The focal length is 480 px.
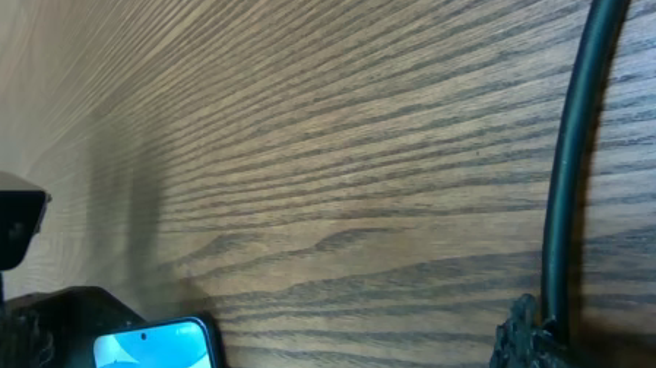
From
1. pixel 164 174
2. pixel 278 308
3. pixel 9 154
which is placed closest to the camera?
pixel 278 308

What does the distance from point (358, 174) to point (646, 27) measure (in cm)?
7.7

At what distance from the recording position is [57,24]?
36.5 cm

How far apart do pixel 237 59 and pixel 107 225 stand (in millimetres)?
197

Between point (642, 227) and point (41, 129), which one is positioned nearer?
point (642, 227)

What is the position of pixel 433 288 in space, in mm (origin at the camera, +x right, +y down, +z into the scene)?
(27, 27, 130)

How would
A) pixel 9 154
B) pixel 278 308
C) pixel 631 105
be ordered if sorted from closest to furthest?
pixel 631 105, pixel 278 308, pixel 9 154

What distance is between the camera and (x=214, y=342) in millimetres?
212

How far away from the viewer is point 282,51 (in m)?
0.163

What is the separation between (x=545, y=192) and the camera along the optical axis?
107 millimetres

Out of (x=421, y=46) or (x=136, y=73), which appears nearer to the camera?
(x=421, y=46)

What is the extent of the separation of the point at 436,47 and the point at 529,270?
0.057m

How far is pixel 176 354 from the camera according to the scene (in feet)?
0.714

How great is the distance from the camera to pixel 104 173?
31.1 cm

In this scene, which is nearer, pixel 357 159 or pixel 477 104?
pixel 477 104

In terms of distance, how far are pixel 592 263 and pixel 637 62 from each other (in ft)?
0.130

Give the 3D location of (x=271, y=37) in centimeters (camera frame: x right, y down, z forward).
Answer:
(-2.1, -5.3, 16.7)

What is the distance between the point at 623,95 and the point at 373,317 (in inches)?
3.46

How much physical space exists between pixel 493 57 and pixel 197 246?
16.0 cm

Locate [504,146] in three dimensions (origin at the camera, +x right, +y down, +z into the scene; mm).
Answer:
(39, -9, 112)

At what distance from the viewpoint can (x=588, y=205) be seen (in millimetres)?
102

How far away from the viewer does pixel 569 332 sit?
0.106 m

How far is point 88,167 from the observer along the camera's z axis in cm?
33.8
